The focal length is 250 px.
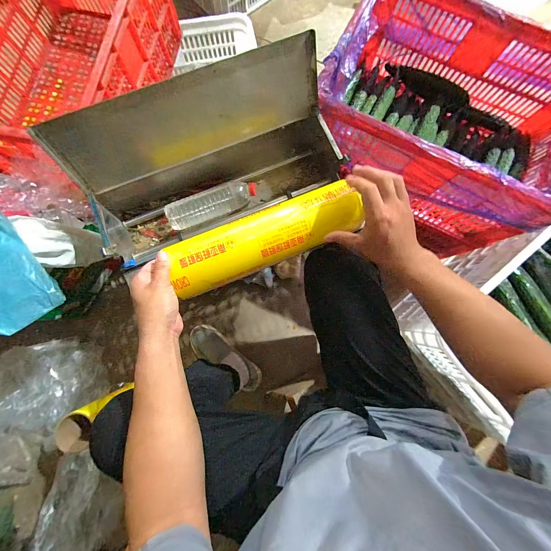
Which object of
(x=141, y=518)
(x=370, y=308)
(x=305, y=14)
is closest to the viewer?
(x=141, y=518)

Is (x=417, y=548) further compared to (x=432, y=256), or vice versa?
(x=432, y=256)

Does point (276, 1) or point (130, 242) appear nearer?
point (130, 242)

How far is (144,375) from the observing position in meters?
0.336

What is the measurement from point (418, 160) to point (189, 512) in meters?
0.720

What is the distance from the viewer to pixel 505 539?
0.185 meters

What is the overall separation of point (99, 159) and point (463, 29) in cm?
89.4

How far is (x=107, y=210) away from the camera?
537mm

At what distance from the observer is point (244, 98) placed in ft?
1.556

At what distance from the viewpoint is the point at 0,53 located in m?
0.648

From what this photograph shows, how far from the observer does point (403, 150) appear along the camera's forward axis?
534 mm

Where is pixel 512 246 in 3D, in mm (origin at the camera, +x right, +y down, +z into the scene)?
(632, -77, 660)

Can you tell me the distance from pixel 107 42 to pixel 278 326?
2.750 feet

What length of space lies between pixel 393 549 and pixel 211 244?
0.410 metres

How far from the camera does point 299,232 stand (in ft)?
1.393

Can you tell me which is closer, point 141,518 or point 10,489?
point 141,518

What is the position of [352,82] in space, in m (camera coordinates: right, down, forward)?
(0.211, -0.530, 0.681)

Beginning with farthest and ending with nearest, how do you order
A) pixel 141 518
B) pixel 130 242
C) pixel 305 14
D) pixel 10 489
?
pixel 305 14, pixel 10 489, pixel 130 242, pixel 141 518

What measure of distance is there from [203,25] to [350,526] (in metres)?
1.253

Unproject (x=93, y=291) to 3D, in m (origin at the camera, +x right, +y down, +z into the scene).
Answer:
(-0.613, 0.055, 0.832)

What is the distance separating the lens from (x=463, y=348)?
36.4cm

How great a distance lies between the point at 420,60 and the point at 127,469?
3.642 feet

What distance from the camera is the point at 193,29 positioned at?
81.5 centimetres
